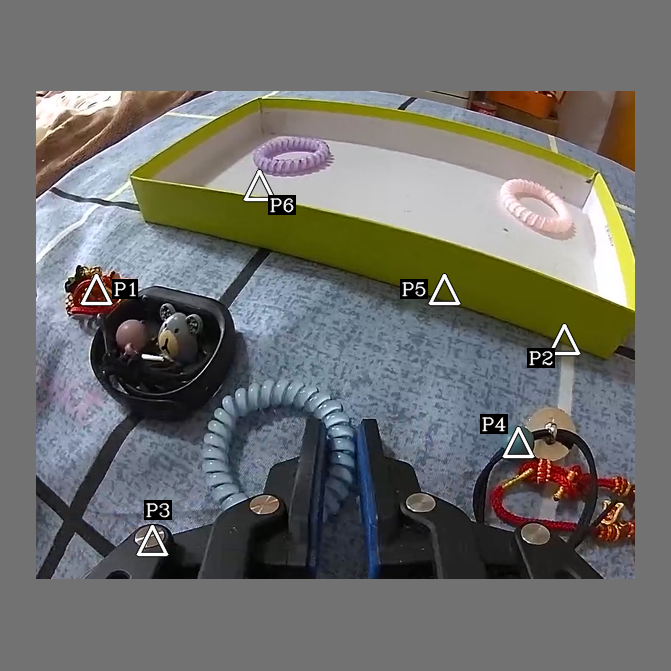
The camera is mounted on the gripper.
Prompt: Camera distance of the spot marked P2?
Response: 14.3 centimeters.

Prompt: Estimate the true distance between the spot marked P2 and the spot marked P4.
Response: 6.1 centimeters.

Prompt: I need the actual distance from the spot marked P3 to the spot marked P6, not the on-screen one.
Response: 21.2 centimeters.

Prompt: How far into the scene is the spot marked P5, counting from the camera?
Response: 15.3 centimeters.

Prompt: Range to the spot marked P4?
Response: 11.3 centimeters.

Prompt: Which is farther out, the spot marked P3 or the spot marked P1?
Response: The spot marked P1.

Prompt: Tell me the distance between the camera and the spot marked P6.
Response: 22.1 centimeters.

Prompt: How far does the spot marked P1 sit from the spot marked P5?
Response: 16.4 centimeters.

